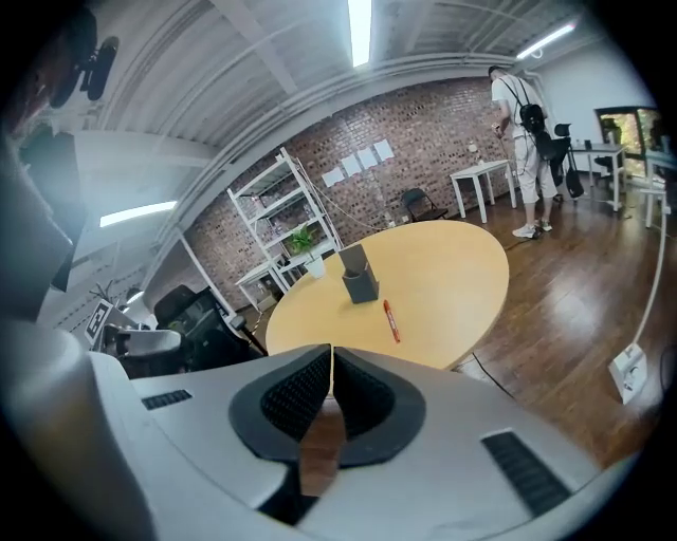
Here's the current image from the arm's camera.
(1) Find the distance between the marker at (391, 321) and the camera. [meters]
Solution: 0.35
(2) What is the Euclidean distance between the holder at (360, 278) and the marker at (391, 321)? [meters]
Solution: 0.15
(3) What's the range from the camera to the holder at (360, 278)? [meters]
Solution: 0.45
